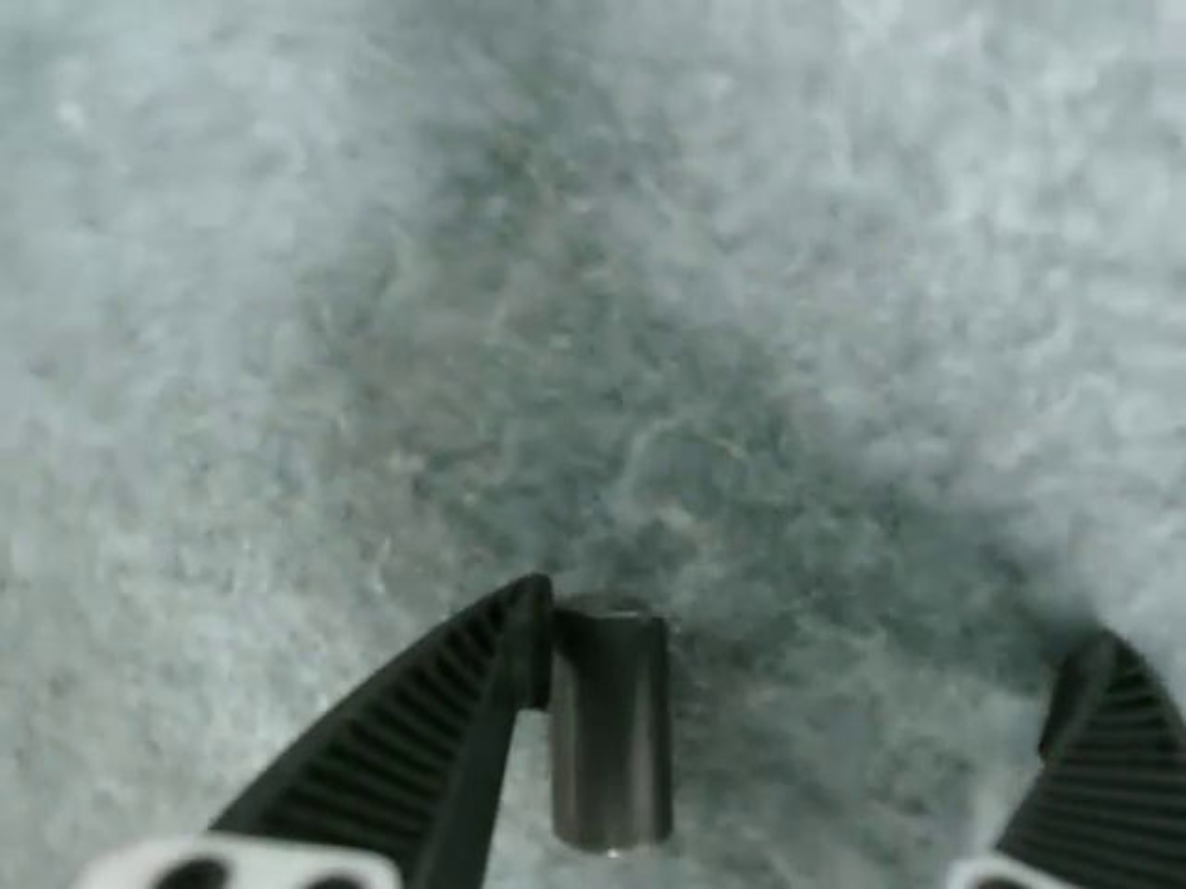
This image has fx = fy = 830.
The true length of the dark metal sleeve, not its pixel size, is 3 cm.
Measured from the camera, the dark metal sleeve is 12 cm away.
